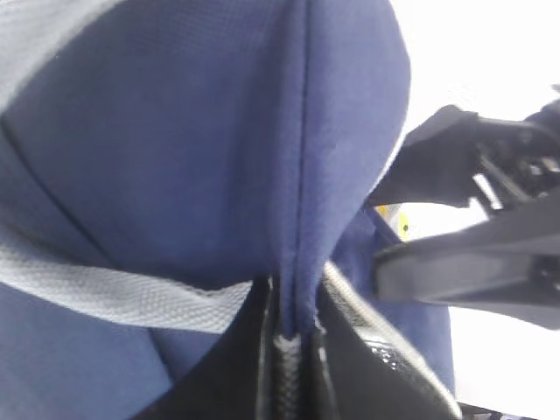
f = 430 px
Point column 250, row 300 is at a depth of 4.0 in.
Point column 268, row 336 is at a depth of 3.4 in.
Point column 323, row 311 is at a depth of 3.8 in.
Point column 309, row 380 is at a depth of 3.4 in.
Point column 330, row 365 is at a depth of 3.0 in.
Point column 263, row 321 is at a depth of 3.6 in.
